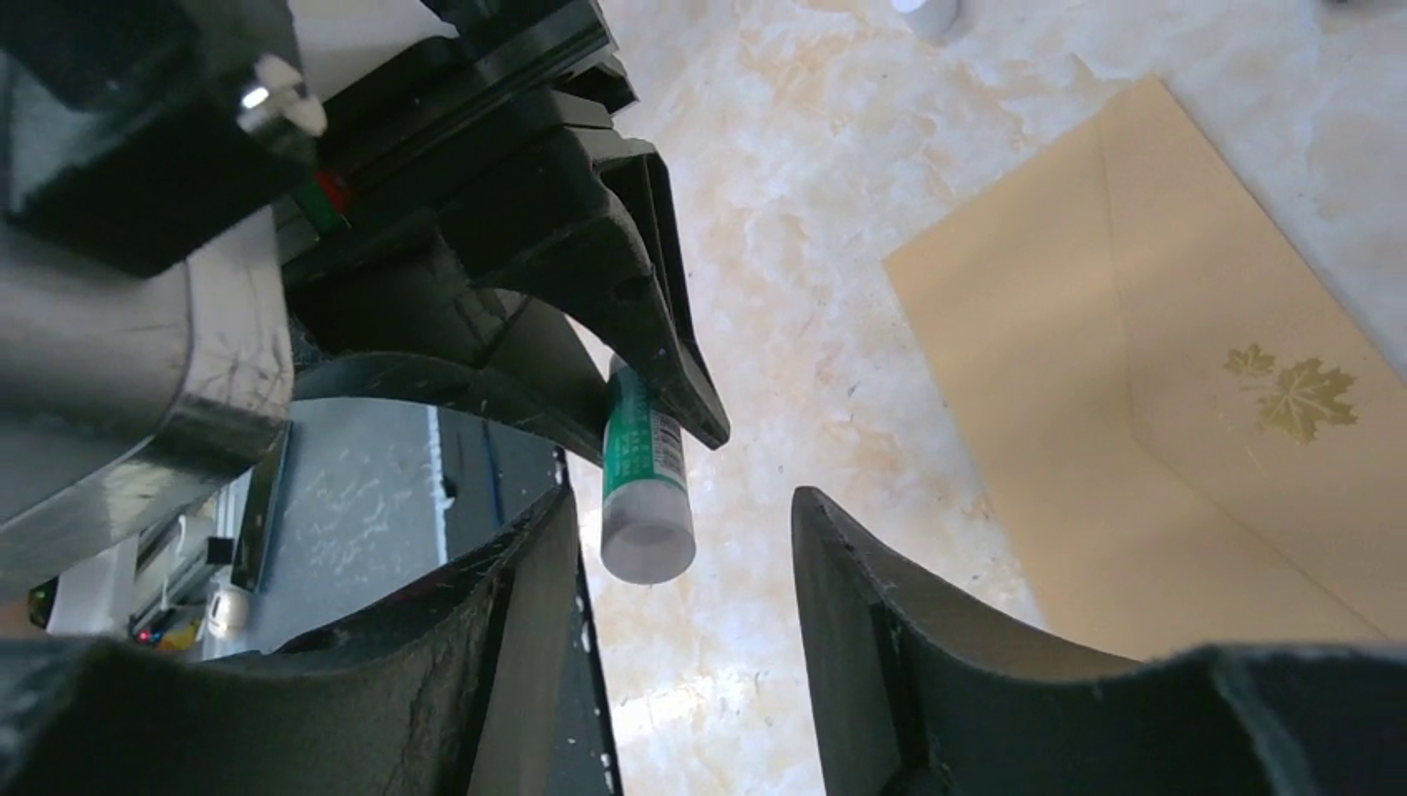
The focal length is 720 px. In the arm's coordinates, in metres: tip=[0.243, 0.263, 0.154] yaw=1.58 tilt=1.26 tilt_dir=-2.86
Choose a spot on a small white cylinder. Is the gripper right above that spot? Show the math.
Small white cylinder: at (647, 518)
Spot straight below the gripper: (684, 501)
Error right in the picture ≈ -0.003 m
Error up in the picture ≈ -0.004 m
Picture right, in the arm's axes = (cos(yaw), sin(yaw)) = (cos(1.58), sin(1.58)) = (-0.009, 1.000)
Picture up, in the arm's axes = (-sin(yaw), cos(yaw)) = (-1.000, -0.009)
Move = error right · picture right + error up · picture up = -0.003 · (-0.009, 1.000) + (-0.004) · (-1.000, -0.009) = (0.004, -0.003) m
New position = tip + move = (0.243, 0.263) + (0.004, -0.003) = (0.247, 0.260) m
Distance to move = √(0.004² + (-0.003)²) = 0.005 m
Lined up (within 0.02 m)? 0.005 < 0.02, so yes
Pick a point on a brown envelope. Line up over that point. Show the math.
Brown envelope: at (1175, 393)
Spot straight below the gripper: (684, 501)
Error right in the picture ≈ 0.077 m
Error up in the picture ≈ 0.041 m
Picture right, in the arm's axes = (cos(yaw), sin(yaw)) = (cos(1.58), sin(1.58)) = (-0.009, 1.000)
Picture up, in the arm's axes = (-sin(yaw), cos(yaw)) = (-1.000, -0.009)
Move = error right · picture right + error up · picture up = 0.077 · (-0.009, 1.000) + 0.041 · (-1.000, -0.009) = (-0.042, 0.077) m
New position = tip + move = (0.243, 0.263) + (-0.042, 0.077) = (0.201, 0.340) m
Distance to move = √((-0.042)² + 0.077²) = 0.088 m
Lined up to begin with (within 0.02 m)? 0.088 ≥ 0.02, so no
